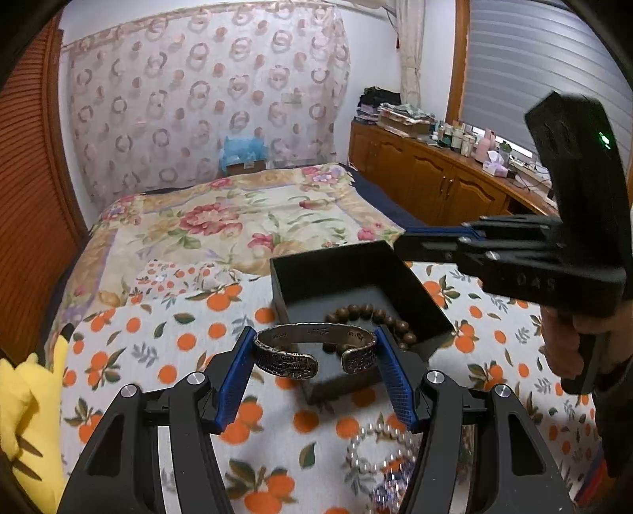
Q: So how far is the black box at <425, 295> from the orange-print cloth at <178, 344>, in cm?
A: 24.6
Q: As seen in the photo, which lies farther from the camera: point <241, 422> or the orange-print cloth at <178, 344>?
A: orange-print cloth at <178, 344>
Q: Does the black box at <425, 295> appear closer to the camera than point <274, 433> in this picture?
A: No
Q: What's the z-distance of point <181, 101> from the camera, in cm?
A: 126.7
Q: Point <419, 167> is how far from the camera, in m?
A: 1.431
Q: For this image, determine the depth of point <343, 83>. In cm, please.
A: 163.3
